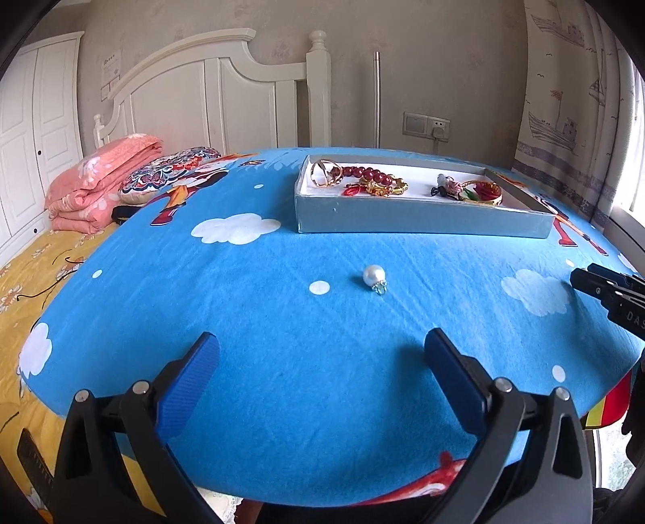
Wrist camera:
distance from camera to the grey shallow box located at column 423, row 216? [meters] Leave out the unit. 0.196
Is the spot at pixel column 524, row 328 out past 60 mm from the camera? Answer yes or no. yes
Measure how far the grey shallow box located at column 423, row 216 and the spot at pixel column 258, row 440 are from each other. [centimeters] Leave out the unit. 19.7
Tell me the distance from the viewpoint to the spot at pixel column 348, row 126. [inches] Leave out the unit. 32.2
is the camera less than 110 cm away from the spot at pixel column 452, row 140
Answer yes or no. yes
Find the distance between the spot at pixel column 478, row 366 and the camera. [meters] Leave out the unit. 0.071
